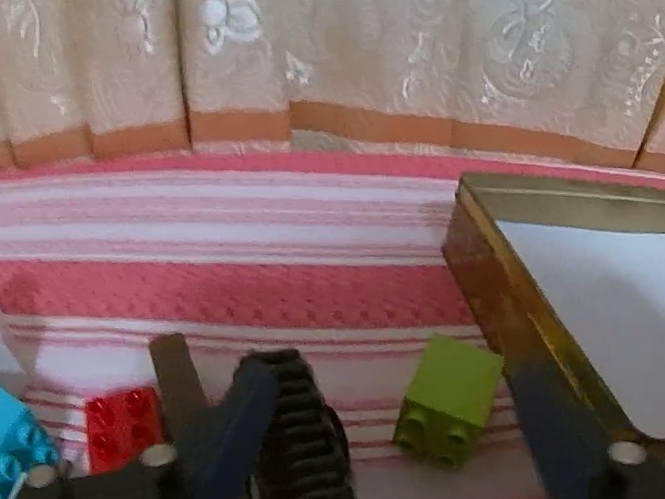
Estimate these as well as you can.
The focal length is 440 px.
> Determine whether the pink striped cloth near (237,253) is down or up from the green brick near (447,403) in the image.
up
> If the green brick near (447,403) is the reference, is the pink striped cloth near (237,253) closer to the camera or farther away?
farther
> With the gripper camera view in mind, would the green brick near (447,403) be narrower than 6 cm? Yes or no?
yes
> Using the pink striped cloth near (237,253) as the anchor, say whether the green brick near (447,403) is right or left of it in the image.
right
